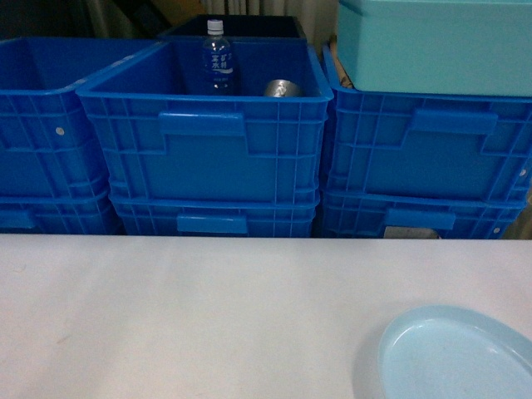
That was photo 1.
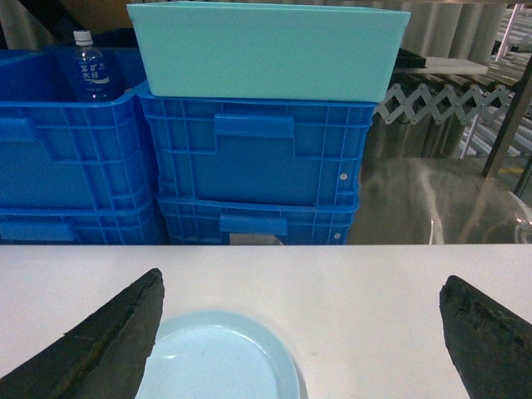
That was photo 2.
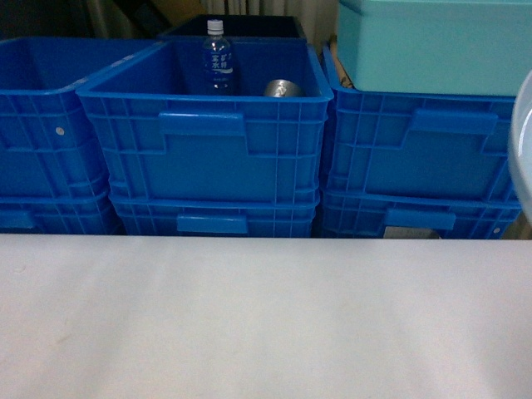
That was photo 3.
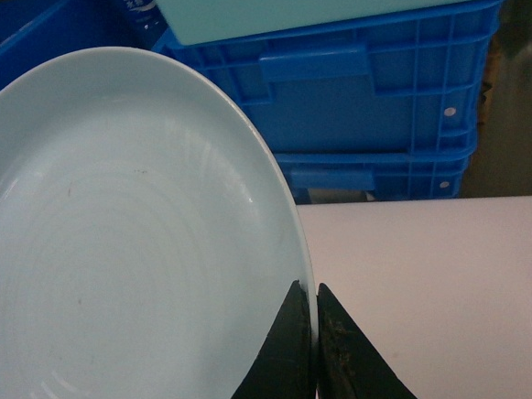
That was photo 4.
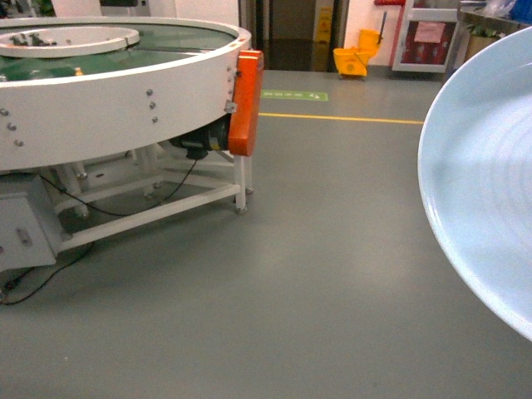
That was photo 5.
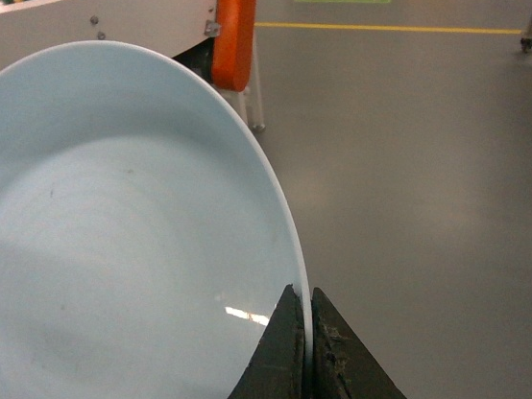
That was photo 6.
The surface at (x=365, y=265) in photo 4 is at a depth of 15.6 inches.
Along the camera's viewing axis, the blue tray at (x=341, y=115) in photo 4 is 15.8 inches out.
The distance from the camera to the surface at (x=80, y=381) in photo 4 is 5.1 inches.
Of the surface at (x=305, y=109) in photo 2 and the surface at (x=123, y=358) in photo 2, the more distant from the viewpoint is the surface at (x=305, y=109) in photo 2.
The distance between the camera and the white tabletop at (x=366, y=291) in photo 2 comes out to 17.0 inches.
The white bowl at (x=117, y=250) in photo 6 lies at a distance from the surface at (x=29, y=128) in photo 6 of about 2.4 inches.
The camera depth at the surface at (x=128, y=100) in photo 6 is 5.2 inches.
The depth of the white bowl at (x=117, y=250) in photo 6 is 5.2 inches.
